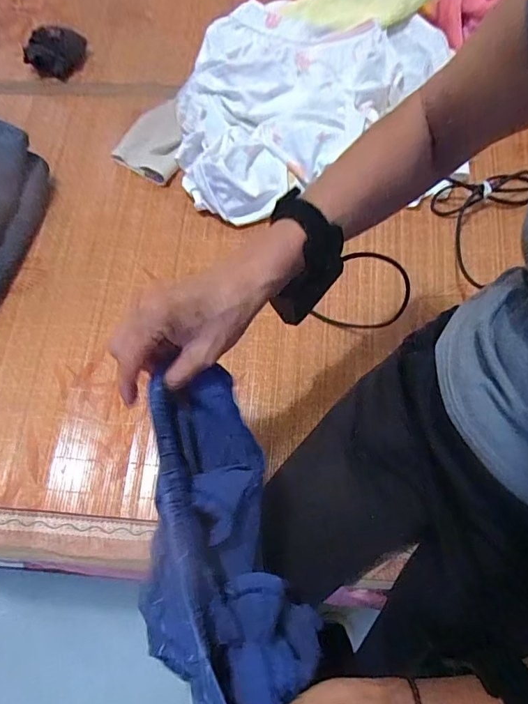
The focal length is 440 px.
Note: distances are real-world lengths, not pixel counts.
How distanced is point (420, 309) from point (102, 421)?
1.439 ft

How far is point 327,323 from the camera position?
603mm

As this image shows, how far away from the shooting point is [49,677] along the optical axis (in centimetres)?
93.9

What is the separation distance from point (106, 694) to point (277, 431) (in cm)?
94.5

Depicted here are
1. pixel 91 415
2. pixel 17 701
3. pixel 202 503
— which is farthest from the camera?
pixel 17 701

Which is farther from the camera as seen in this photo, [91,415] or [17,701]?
[17,701]

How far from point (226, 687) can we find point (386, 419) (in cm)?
28.3

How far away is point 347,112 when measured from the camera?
690 mm

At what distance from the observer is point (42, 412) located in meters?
0.55

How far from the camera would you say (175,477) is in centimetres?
29.3

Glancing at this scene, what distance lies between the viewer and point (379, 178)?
1.192 ft

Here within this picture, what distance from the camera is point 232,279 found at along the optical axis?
13.04 inches

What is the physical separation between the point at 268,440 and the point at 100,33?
85.3cm

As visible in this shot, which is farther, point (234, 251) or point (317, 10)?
point (317, 10)

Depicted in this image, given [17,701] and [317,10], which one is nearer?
[317,10]

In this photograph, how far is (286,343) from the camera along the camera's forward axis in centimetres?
59.0

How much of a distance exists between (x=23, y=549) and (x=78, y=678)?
2.577ft

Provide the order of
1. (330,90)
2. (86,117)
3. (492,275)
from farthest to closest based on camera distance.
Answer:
(86,117)
(330,90)
(492,275)

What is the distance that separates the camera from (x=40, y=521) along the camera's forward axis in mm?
480

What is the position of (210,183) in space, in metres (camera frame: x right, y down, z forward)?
(-0.073, -0.216, 0.663)

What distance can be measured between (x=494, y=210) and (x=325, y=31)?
14.01 inches

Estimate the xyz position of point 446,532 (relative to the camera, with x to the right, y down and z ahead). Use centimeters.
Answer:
(17.7, 17.8, 39.7)

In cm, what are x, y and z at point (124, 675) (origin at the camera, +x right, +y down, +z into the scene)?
(-35.0, 81.4, 95.6)
